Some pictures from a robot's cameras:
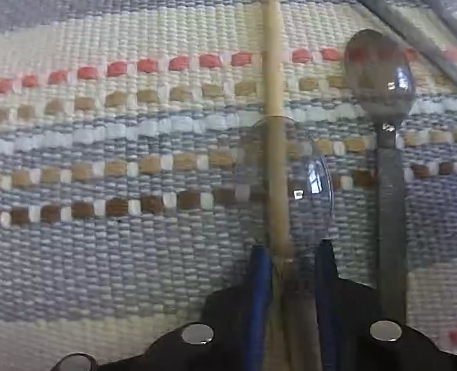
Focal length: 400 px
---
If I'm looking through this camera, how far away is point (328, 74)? About 15.6cm from the camera.
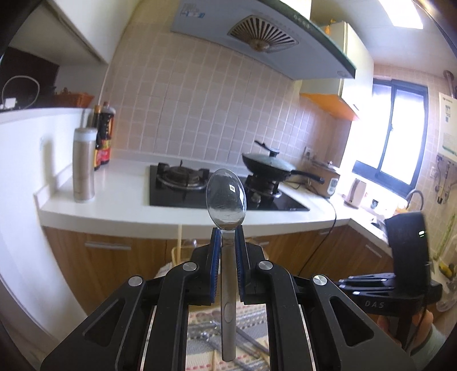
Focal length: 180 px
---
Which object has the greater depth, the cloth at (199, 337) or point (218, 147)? Farther: point (218, 147)
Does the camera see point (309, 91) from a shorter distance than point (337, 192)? Yep.
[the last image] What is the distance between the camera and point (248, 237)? It's roughly 56.7cm from the lens.
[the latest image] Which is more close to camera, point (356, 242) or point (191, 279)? Closer: point (191, 279)
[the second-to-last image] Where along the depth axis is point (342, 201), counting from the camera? Its depth is about 14.0cm.
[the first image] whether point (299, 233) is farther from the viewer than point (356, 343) Yep.
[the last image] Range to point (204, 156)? Estimated at 102.0cm.
